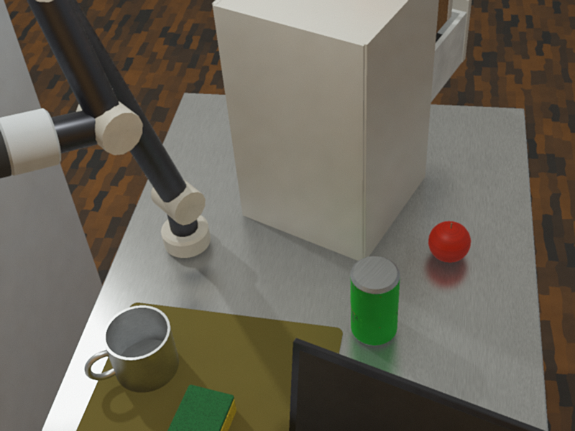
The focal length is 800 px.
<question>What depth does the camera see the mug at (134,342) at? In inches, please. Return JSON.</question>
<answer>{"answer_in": 45.2}</answer>
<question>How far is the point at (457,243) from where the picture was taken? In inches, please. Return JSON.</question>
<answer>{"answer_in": 46.8}</answer>
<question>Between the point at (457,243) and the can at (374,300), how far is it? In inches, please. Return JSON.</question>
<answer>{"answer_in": 8.1}</answer>
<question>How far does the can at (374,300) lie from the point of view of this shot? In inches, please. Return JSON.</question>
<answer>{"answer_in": 41.5}</answer>
